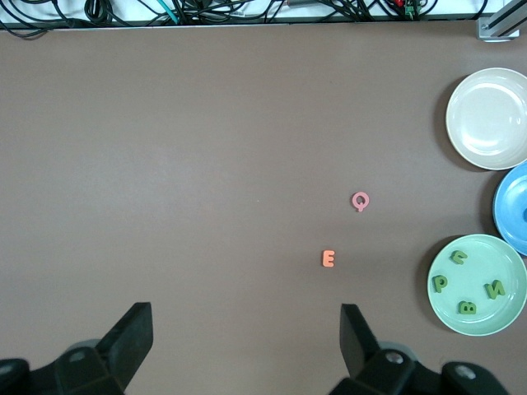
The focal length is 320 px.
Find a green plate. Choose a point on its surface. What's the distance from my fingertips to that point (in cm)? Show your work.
Where the fingertips would meet: pixel (246, 321), depth ≈ 16.4 cm
Green plate: pixel (478, 273), depth ≈ 63.6 cm
Ahead = object depth − fingertip depth = 63.6 − 16.4 = 47.2 cm
Right of the fingertips ≈ 43.8 cm
Down from the fingertips ≈ 8.4 cm
Straight-line distance = √(ahead² + right² + down²) = √(47.2² + 43.8² + 8.4²) = 64.9 cm
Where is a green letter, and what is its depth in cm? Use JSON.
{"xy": [495, 290], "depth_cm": 62.8}
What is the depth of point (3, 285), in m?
0.62
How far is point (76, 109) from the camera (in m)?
0.62
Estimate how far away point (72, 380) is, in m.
0.09
